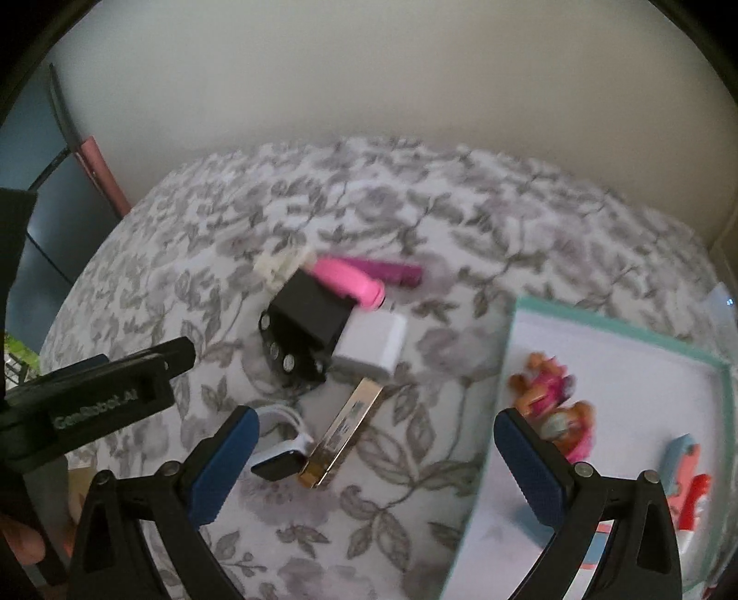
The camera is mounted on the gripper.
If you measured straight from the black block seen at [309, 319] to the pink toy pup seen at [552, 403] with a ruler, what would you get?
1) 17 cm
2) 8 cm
1
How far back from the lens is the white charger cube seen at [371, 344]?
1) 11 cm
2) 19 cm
2
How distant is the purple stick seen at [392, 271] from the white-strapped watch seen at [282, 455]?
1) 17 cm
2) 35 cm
1
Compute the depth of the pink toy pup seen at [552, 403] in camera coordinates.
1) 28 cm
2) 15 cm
2
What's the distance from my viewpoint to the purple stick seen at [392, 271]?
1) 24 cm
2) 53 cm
1
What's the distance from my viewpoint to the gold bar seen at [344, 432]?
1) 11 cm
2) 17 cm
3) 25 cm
2
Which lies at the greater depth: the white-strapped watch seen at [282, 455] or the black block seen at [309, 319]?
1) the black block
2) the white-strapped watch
1
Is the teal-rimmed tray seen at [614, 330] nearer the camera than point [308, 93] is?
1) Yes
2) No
1
